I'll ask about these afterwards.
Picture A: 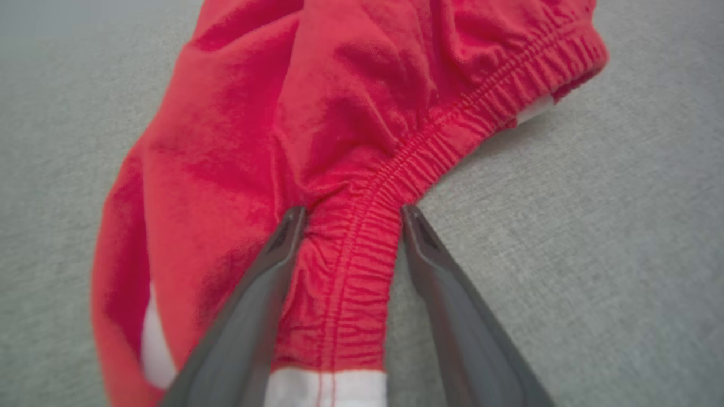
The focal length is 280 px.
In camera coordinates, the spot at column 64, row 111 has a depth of 133 millimeters.
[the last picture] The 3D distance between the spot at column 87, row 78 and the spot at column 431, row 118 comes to 190 millimeters.
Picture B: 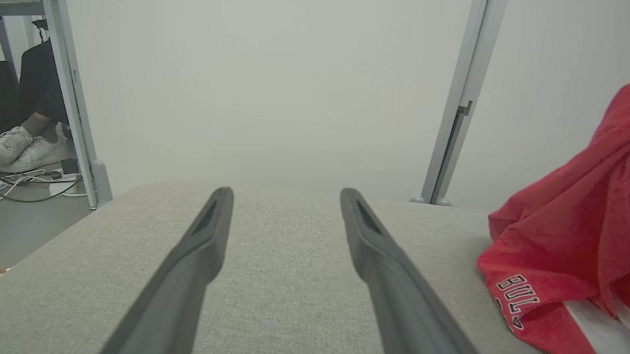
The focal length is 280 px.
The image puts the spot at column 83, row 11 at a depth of 644 millimeters.
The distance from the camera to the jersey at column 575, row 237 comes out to 243 millimeters.
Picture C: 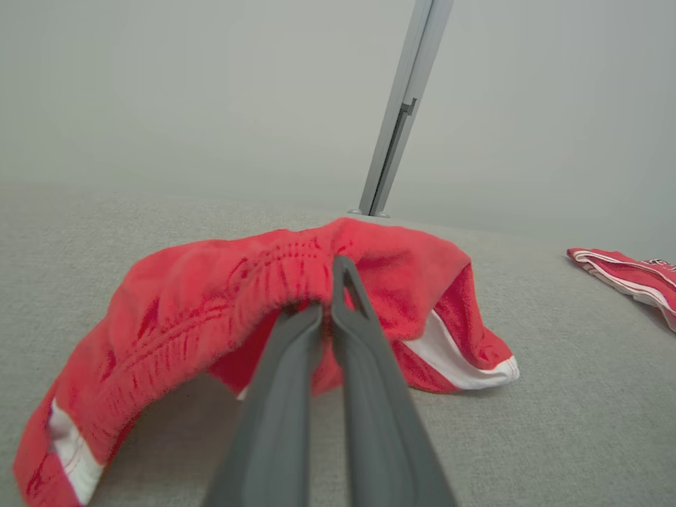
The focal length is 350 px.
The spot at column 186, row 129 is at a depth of 658 millimeters.
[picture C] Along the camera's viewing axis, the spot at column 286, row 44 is 598 millimeters out.
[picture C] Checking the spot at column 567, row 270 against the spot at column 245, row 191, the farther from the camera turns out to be the spot at column 245, row 191.
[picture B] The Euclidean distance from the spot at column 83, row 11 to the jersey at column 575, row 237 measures 1017 millimeters.
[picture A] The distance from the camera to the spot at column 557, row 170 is 110 millimeters.
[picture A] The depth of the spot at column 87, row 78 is 147 millimeters.
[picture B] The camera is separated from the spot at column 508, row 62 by 635 millimeters.
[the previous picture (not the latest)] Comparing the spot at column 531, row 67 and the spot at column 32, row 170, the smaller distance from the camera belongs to the spot at column 531, row 67.
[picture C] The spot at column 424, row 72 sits 660 millimeters from the camera.
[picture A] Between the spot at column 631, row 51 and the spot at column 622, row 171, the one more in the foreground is the spot at column 622, row 171.
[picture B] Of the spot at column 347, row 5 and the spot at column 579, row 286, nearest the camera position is the spot at column 579, row 286.
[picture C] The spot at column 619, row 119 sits 752 millimeters from the camera.
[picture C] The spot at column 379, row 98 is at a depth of 673 millimeters.
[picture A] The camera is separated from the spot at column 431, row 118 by 114 millimeters.
